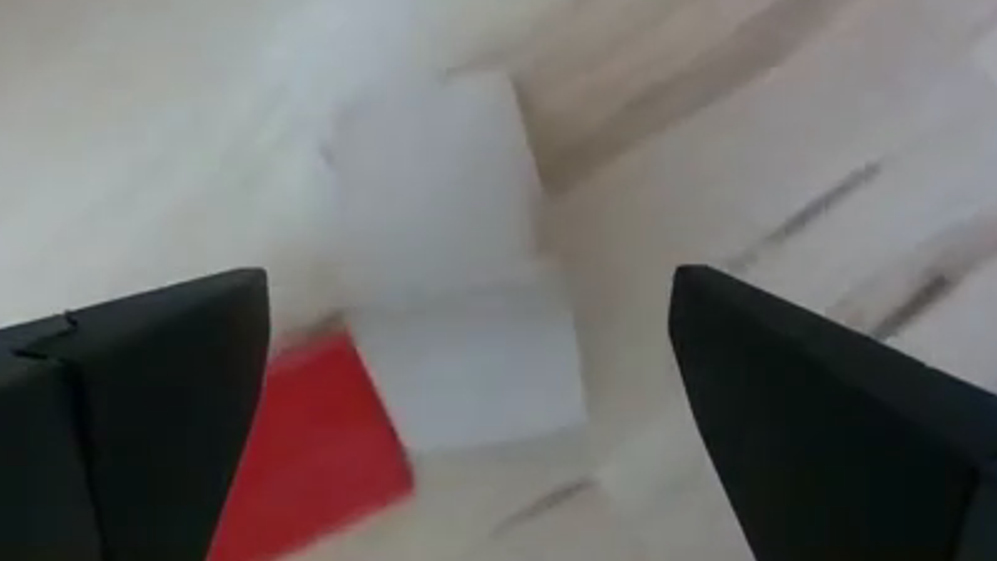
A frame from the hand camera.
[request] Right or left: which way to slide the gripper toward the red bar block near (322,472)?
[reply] left
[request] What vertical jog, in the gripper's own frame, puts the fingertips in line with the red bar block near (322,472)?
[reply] down 0.034 m
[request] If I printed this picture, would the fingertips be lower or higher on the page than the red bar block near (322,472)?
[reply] higher
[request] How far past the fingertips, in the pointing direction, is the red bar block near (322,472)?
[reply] about 0.007 m
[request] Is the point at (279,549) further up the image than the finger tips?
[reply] no
